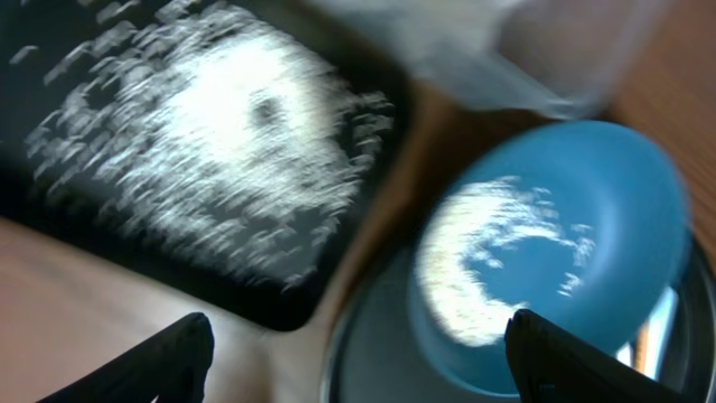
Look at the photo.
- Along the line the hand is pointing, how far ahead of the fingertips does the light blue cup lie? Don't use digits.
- nineteen centimetres
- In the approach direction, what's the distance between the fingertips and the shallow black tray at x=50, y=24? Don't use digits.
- nineteen centimetres
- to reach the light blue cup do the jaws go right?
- yes
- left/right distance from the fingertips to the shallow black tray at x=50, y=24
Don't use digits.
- twenty centimetres left
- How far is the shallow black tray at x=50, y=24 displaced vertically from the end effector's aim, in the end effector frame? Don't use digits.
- seven centimetres up
